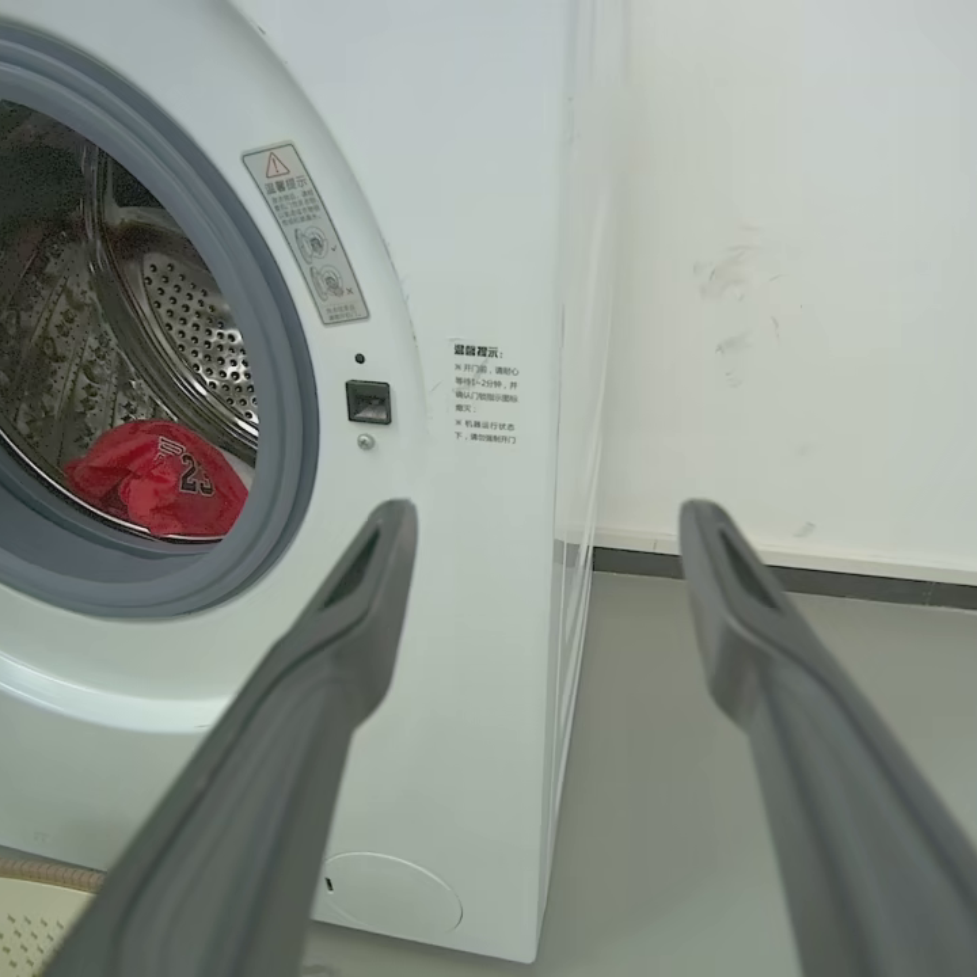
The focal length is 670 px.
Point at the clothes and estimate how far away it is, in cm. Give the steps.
Position in the image: (154, 475)
Opposite edges: (134, 525), (185, 428)
Size in the image = √((185 − 134)² + (525 − 428)²) = 110 px
Physical size ≈ 9.1 cm
Distance = focal length × physical size ÷ size in the image = 670 × 9.1 ÷ 110 = 55.4 cm
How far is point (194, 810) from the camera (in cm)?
6.1
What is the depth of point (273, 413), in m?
0.348
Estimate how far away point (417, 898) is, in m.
0.504
